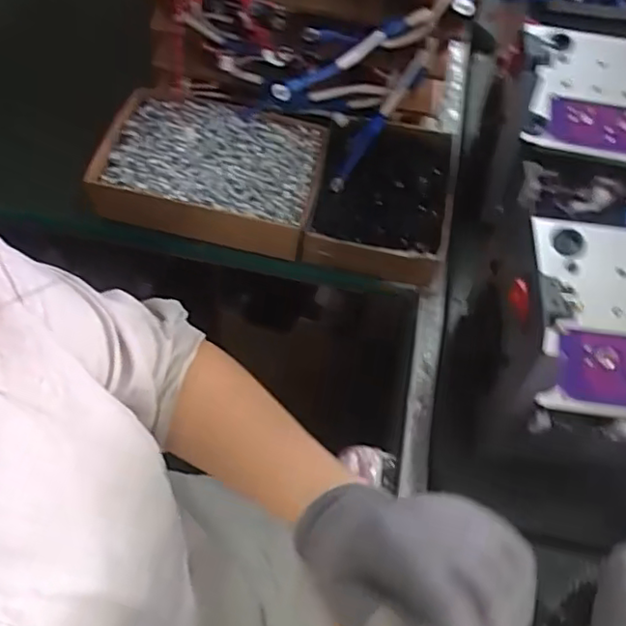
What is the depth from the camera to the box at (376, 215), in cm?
64.0
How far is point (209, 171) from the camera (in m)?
0.625
